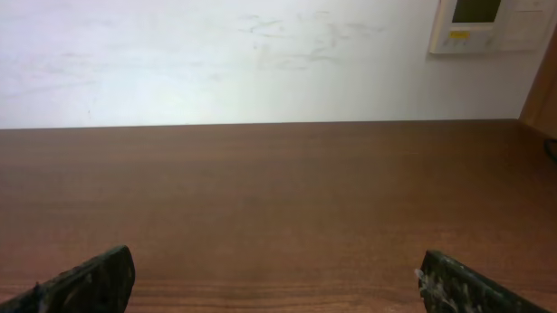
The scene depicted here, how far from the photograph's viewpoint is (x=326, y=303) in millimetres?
266

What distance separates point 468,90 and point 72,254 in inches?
28.89

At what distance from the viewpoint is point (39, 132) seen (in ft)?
1.94

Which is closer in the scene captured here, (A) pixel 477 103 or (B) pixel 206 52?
(B) pixel 206 52

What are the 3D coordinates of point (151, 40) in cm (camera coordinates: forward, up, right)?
(53.8, 21.4, -23.3)

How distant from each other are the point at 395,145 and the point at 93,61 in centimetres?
58.4

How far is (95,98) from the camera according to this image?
58.5 cm

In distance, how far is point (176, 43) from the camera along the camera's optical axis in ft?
1.78

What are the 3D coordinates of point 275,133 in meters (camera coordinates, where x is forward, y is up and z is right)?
(0.581, 0.046, -0.005)

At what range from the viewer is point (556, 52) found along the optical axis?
1.849 ft

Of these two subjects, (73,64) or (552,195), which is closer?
(552,195)

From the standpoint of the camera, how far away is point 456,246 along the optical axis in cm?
32.2

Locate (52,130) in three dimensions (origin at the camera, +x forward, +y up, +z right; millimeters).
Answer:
(600, 53, -465)

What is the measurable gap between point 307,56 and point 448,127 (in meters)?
0.33

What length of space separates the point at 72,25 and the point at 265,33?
0.34 m

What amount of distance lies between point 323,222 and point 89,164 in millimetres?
392

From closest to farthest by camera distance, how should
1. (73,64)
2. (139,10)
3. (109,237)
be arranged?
1. (109,237)
2. (139,10)
3. (73,64)

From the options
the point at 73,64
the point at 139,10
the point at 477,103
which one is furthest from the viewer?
the point at 477,103

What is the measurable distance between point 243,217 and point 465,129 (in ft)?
1.63

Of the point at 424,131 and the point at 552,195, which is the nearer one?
the point at 552,195

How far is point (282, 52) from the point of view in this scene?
0.56 m

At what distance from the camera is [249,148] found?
524 mm

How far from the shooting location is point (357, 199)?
0.40 metres
